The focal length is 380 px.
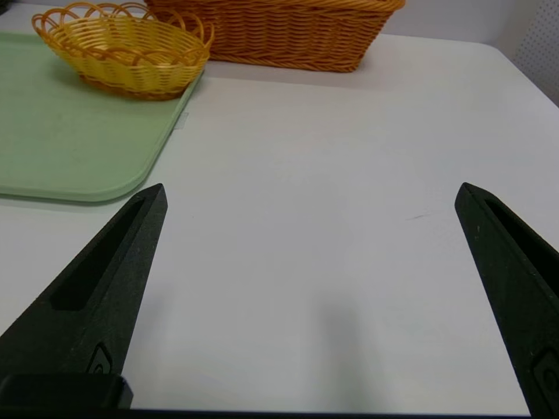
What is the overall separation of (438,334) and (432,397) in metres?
0.035

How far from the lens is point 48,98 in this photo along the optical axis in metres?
0.355

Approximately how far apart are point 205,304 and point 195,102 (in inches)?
9.13

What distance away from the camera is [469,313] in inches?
8.35

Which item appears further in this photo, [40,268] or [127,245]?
[40,268]

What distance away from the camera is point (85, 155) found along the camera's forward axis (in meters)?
0.294

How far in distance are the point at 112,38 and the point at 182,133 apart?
17.3cm

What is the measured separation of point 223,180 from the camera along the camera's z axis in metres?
0.286

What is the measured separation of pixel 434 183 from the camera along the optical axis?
0.984 ft

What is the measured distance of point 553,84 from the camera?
1.392 m

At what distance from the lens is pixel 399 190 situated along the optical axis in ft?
0.950

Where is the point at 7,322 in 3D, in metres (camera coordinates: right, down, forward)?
(-0.139, 0.058, 0.190)

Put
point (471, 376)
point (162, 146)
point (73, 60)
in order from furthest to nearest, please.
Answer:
1. point (73, 60)
2. point (162, 146)
3. point (471, 376)

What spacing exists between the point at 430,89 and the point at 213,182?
28.9 centimetres

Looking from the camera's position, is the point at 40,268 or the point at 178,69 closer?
the point at 40,268

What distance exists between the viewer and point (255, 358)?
0.185m

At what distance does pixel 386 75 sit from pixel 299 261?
0.314 metres

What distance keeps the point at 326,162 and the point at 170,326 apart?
0.181 m

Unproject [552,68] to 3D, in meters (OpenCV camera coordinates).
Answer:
(0.981, -0.508, 1.354)

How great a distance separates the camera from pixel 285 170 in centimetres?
29.9

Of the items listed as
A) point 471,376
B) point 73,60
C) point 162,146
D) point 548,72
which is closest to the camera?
point 471,376

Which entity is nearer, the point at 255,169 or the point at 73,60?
the point at 255,169

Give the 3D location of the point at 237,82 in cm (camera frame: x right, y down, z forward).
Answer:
(-4.6, -13.9, 41.3)
